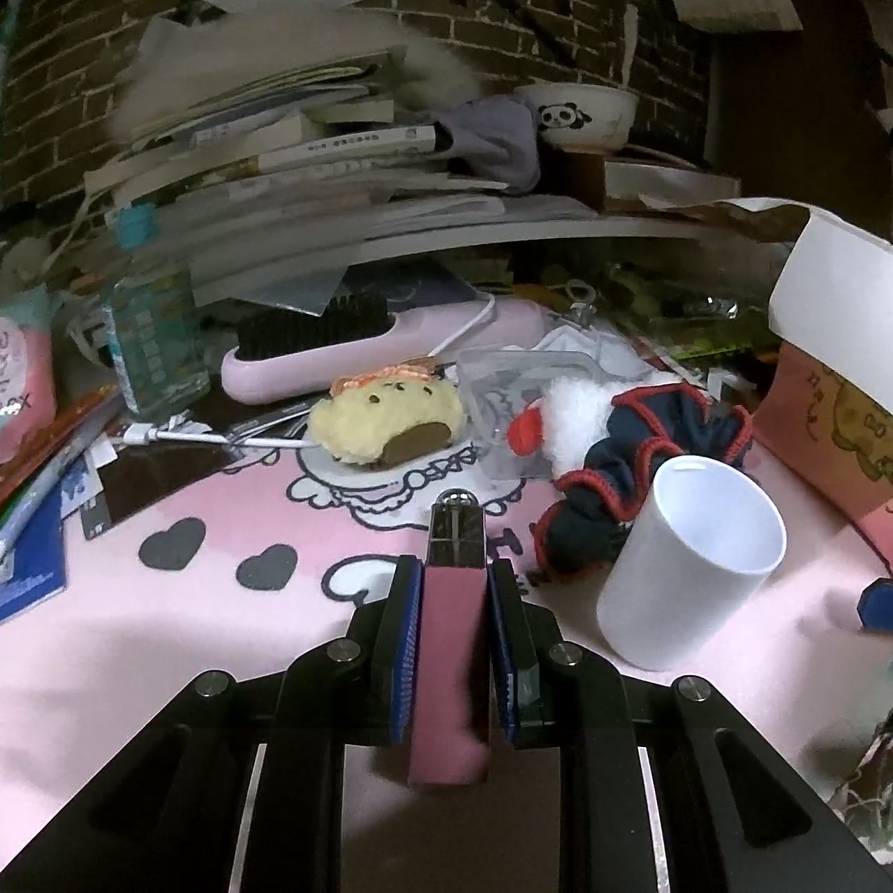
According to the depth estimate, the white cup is 8.4 cm from the camera.
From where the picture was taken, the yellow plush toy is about 16.2 cm away.
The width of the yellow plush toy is 3.8 cm.
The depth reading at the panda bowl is 24.7 cm.
